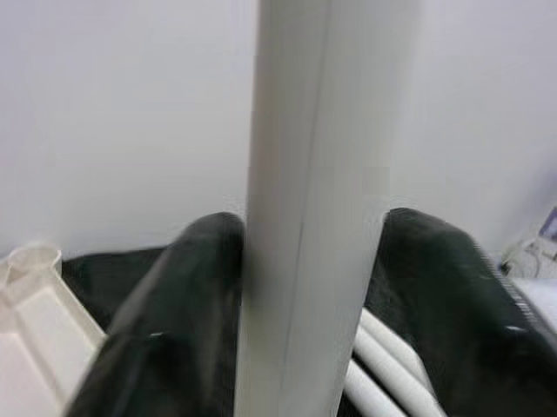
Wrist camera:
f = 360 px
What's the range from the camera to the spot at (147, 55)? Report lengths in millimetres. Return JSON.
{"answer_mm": 421}
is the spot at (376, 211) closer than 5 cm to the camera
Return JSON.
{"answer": false}
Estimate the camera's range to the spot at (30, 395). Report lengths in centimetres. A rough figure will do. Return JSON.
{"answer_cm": 32}
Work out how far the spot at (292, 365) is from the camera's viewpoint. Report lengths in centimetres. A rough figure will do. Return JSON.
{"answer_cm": 9}
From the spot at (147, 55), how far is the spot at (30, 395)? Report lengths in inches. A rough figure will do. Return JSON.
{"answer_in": 15}
